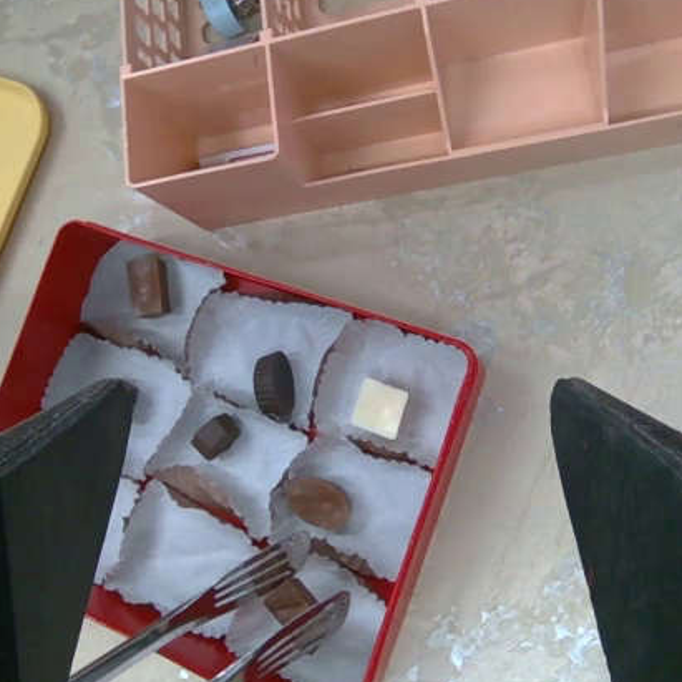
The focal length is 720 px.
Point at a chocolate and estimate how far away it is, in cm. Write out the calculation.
Pixel: (319, 505)
Endpoints: (286, 492), (349, 513)
Span in pixels = √((349 − 286)² + (513 − 492)²) = 66 px
Actual span ≈ 3.6 cm
Distance = focal length × actual span / span in pixels = 720 × 3.6 / 66 = 39.3 cm
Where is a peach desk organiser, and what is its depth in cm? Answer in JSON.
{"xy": [457, 62], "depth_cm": 40.4}
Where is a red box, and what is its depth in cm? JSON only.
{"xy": [85, 239], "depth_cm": 42.4}
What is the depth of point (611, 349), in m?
0.385
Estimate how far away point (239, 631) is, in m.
0.392
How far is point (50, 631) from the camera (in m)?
0.110
